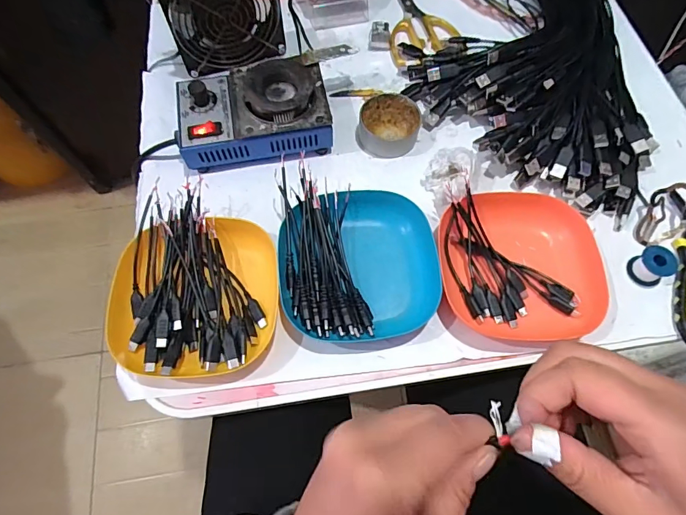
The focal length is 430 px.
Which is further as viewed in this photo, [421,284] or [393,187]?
[393,187]

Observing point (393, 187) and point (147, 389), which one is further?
point (393, 187)

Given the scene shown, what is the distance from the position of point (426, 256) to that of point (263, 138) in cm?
19.6

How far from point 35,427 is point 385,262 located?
0.858 metres

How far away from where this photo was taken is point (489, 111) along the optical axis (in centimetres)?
45.2

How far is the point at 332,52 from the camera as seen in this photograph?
0.470 m

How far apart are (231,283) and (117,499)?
66.4 centimetres

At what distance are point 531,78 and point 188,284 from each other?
1.304 ft

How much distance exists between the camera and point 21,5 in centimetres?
60.7

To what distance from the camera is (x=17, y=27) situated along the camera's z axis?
645 millimetres

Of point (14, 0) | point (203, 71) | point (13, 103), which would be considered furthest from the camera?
point (13, 103)

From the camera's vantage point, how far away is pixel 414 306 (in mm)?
375

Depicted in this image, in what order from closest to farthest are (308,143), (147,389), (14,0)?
(147,389) < (308,143) < (14,0)

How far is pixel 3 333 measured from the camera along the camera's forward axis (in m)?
0.868

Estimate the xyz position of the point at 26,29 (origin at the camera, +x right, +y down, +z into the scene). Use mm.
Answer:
(-477, -343, 647)

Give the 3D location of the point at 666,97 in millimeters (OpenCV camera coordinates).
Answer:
(359, -178, 477)

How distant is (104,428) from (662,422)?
36.37 inches

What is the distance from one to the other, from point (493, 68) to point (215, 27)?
29.9cm

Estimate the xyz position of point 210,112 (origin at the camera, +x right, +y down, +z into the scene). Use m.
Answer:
(-0.133, -0.145, 0.429)

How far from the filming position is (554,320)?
37.1cm

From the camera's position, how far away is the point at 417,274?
386mm

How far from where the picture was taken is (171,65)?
50.7cm

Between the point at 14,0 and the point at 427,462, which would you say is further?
the point at 14,0
